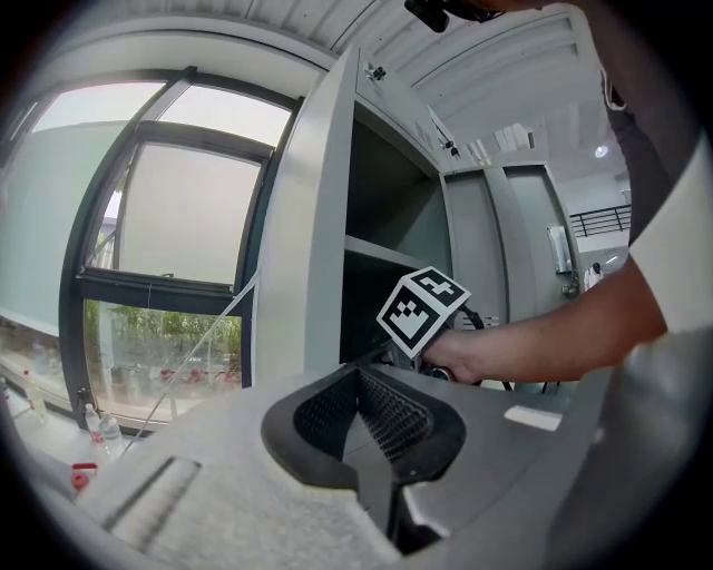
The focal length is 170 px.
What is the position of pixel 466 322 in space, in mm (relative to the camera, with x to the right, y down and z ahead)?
(209, 74, 281)

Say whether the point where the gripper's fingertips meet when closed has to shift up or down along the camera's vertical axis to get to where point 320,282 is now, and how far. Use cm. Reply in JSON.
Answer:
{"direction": "up", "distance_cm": 5.4}

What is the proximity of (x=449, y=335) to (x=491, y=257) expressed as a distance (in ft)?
0.67

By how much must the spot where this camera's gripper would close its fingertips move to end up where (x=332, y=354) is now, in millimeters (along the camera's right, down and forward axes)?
(-27, 6, 22)

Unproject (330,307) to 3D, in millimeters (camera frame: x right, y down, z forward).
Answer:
(-20, 19, 128)

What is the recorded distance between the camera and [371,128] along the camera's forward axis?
0.757 feet

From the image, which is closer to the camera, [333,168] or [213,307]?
[333,168]

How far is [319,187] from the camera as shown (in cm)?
13.1

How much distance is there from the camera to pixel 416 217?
39.5 cm

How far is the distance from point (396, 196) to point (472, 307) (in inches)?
14.14

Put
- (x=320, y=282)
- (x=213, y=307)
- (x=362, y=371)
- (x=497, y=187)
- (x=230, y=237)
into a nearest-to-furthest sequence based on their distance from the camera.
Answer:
1. (x=362, y=371)
2. (x=320, y=282)
3. (x=497, y=187)
4. (x=213, y=307)
5. (x=230, y=237)

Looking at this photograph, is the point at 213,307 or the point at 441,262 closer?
the point at 441,262

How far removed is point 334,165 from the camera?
14.4 cm

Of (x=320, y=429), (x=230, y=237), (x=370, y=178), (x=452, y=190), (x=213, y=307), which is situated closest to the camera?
(x=320, y=429)

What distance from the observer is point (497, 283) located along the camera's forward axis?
0.832ft

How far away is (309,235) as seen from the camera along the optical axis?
0.13 m

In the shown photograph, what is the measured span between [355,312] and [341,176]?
43.6 cm

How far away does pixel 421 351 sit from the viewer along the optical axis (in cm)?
18.2

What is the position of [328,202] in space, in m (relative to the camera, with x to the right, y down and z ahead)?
(-0.024, -0.070, 0.136)

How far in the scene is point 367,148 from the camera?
277 millimetres

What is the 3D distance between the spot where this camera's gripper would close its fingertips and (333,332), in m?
0.04

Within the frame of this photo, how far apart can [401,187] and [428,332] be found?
40.1cm

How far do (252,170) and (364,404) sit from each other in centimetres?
111.3

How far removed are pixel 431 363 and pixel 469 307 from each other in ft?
0.55

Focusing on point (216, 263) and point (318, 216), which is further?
point (216, 263)

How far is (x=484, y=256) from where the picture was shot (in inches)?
10.74

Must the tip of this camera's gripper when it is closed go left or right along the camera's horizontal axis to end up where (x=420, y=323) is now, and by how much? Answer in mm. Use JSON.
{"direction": "right", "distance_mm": 57}
